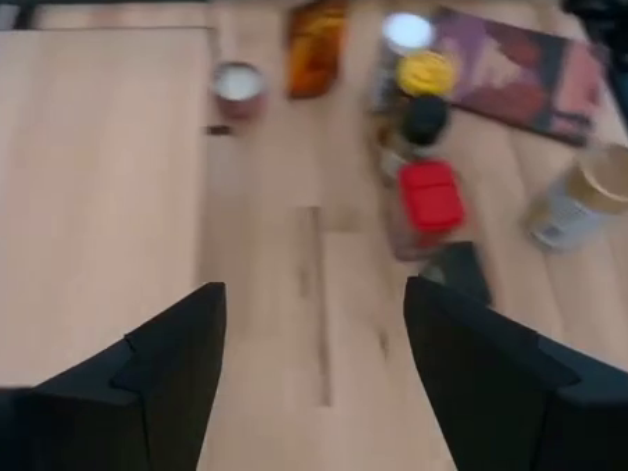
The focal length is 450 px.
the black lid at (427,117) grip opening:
3.4cm
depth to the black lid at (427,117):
39.5cm
